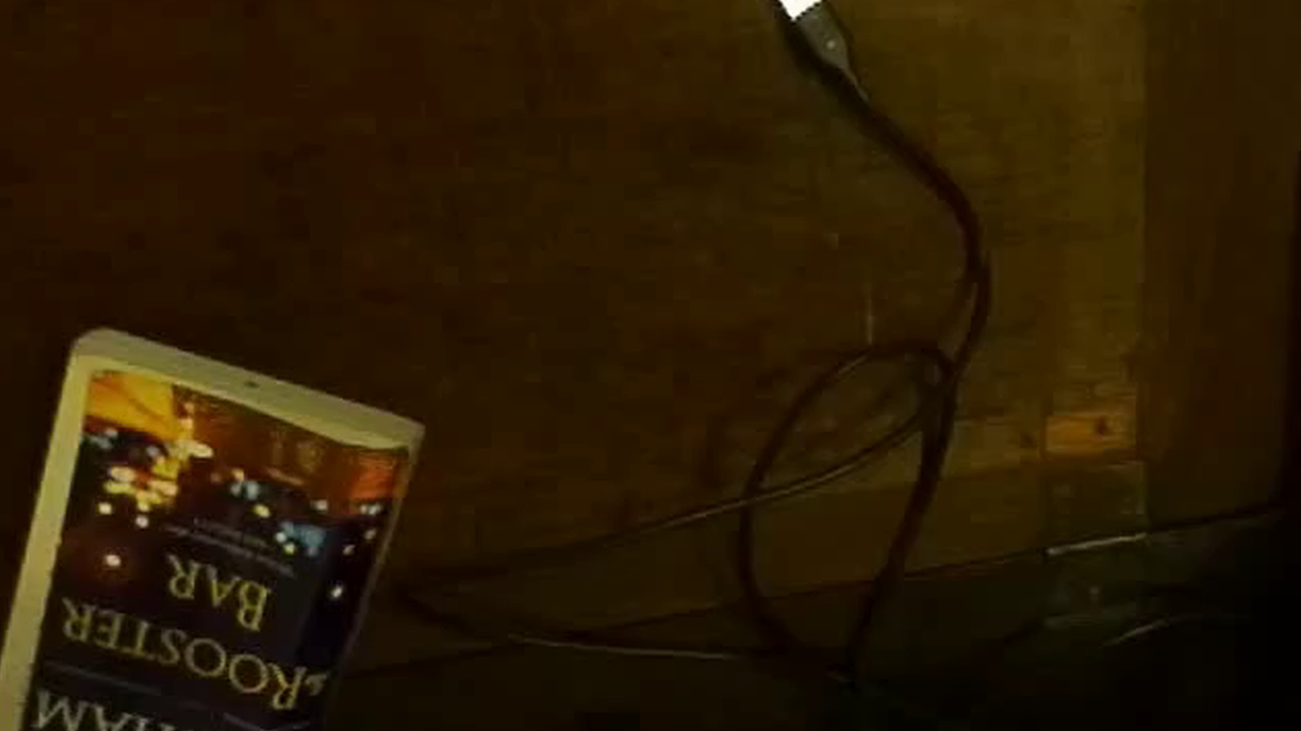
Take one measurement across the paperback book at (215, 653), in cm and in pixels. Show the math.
Physical span ≈ 10.4 cm
Edges: (13, 593), (333, 689)
Span in pixels = sqrt((333 - 13)^2 + (689 - 593)^2) = 334 px
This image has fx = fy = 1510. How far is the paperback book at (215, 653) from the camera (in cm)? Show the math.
Distance from the camera = focal length * physical span / span in pixels = 1510 * 10.4 / 334 = 47.0 cm
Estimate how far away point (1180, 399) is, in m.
0.57
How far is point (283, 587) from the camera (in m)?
0.49
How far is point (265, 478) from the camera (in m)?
0.48
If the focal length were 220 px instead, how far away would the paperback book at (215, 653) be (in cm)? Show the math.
Distance from the camera = focal length * physical span / span in pixels = 220 * 10.4 / 334 = 6.9 cm
